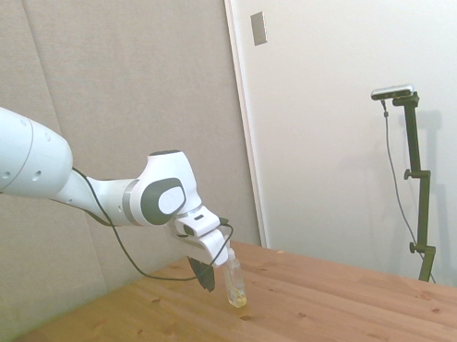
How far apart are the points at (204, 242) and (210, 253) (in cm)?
2.5
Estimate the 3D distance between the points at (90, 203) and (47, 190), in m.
0.18
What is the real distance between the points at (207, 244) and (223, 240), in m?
0.04
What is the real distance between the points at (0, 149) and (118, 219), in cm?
28.2
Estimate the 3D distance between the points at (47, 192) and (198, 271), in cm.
42.3
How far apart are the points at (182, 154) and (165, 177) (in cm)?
7.3
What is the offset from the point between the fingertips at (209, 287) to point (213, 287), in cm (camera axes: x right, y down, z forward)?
1.4, -0.4, -1.5
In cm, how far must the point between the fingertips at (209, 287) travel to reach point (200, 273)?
4.0
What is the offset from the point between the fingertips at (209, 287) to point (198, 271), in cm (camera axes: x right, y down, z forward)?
-2.2, -4.0, -1.1
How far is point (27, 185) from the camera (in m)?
0.49
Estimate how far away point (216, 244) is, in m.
0.77
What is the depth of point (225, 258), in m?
0.79
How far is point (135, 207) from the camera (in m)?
0.67
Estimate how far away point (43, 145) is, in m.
0.49
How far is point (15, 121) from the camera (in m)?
0.47
